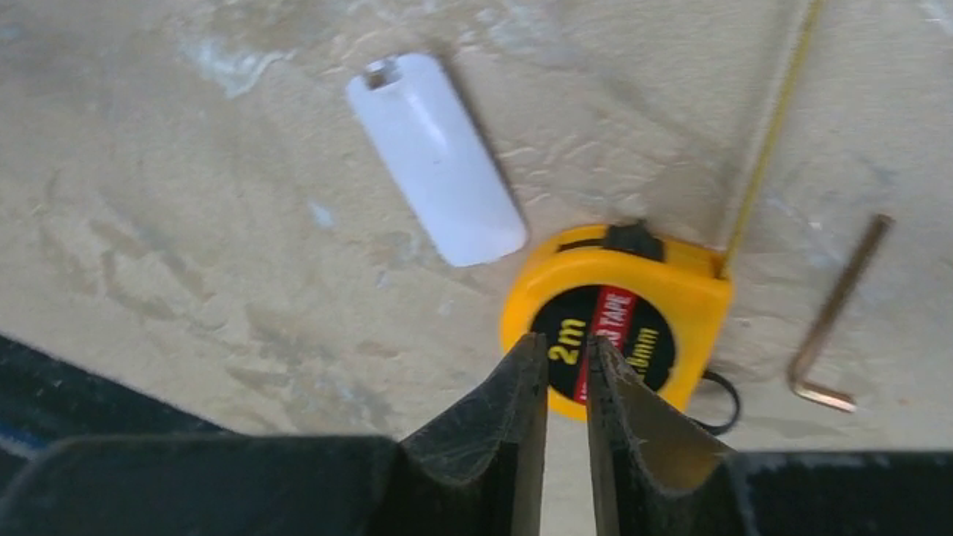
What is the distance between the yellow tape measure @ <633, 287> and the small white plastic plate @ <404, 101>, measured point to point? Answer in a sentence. As the crow flies, the yellow tape measure @ <633, 287> to the small white plastic plate @ <404, 101> is 7.3 cm.
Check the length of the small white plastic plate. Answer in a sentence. The object referred to as the small white plastic plate is roughly 6.1 cm long.
